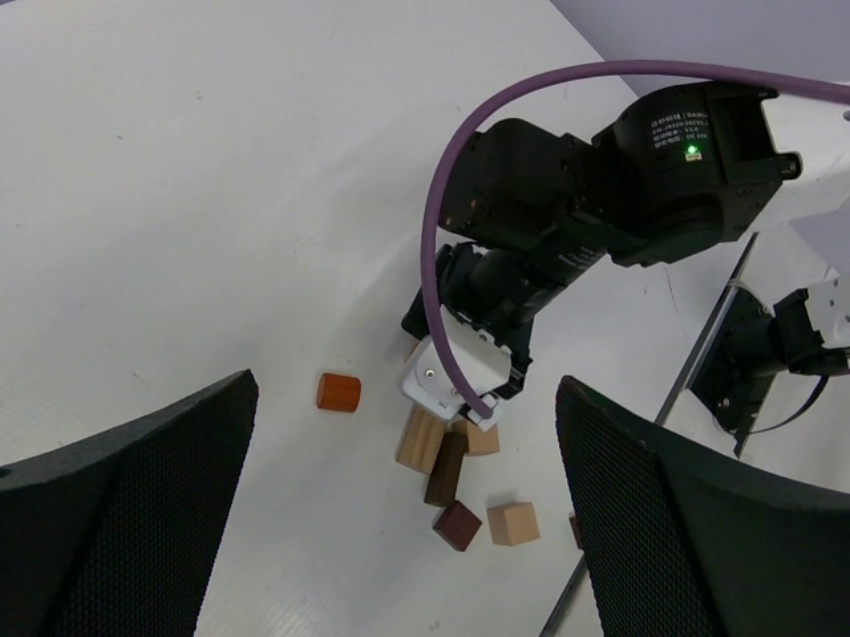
Hand placement for shoving the tan cube at (511, 523) toward the gripper: right or left side of it, from the camera's view?
right

Would a leftward sideways sweep of the gripper, in the camera's view, be the direction that could clip the tan cube at (511, 523)?
no

